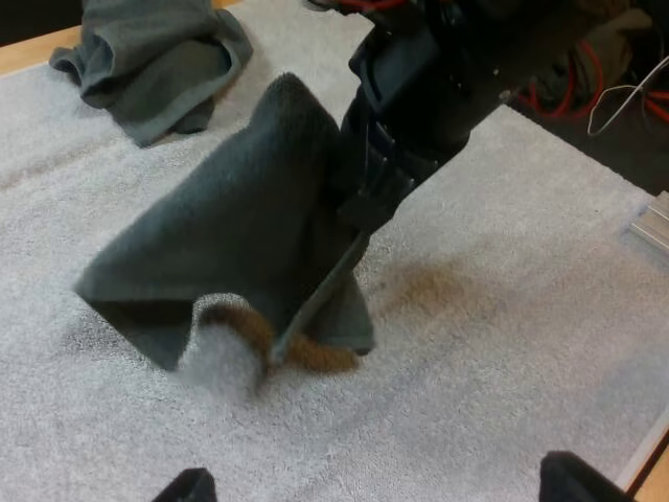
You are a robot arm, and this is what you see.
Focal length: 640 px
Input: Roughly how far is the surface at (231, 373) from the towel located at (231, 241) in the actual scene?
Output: About 113 mm.
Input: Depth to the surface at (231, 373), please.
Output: About 391 mm.
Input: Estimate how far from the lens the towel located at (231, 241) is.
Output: About 312 mm.
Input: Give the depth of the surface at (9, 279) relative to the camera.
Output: About 401 mm.
